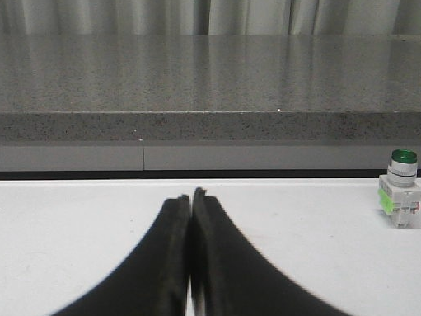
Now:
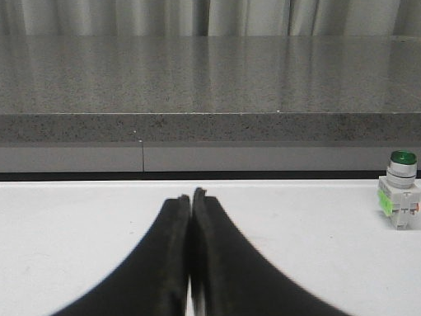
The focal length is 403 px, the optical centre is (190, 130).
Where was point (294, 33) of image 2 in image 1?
[295, 32]
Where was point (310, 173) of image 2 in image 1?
[310, 172]
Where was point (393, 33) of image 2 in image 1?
[393, 32]
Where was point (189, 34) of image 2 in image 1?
[190, 33]
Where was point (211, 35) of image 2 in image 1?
[211, 34]
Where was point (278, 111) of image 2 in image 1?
[279, 110]
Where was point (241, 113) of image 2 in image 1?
[242, 112]
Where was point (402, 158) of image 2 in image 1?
[403, 156]
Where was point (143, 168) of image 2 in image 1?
[144, 167]
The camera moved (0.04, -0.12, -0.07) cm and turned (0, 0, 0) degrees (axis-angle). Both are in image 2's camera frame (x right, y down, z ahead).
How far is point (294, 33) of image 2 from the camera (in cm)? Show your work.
Match in image 1: (295, 32)
Lens distortion: small
Corrected for the turn = (295, 32) rotated by (0, 0, 0) degrees = (295, 32)
Disparity in x = 295 - 294 = 1 px, too small to triangulate
Depth by eye: about 107.9 cm
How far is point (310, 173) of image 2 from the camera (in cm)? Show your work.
Match in image 1: (310, 172)
Lens distortion: small
Corrected for the turn = (310, 172) rotated by (0, 0, 0) degrees = (310, 172)
Disparity in y = 172 - 173 = -1 px, too small to triangulate
Depth by eye: about 54.7 cm
